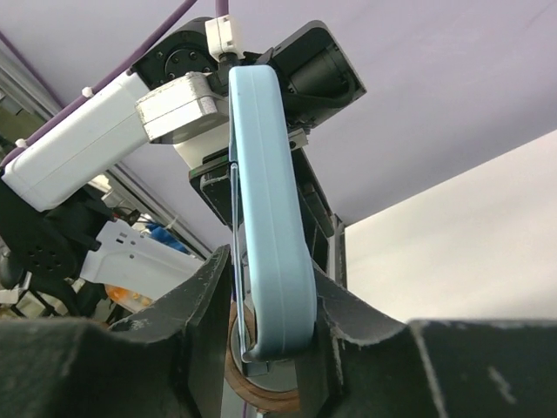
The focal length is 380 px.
**Question:** Tell me how far into the scene the light-blue phone at <262, 174> sits, measured from the camera. Report lengths in metres. No need to be exact.
**Answer:** 0.10 m

**Question:** Along the viewing direction, how far away is the spot at <344, 237> in metres? No need to be exact.
**Answer:** 0.69 m

**Question:** What's the camera's distance to the spot at <187, 39> in metres? No need to be exact.
**Answer:** 0.26 m

**Question:** Give the 3D distance separating the spot at <548, 191> and the light-blue phone at <262, 174>. Report lengths in metres. No need to be exact.
**Answer:** 0.52 m

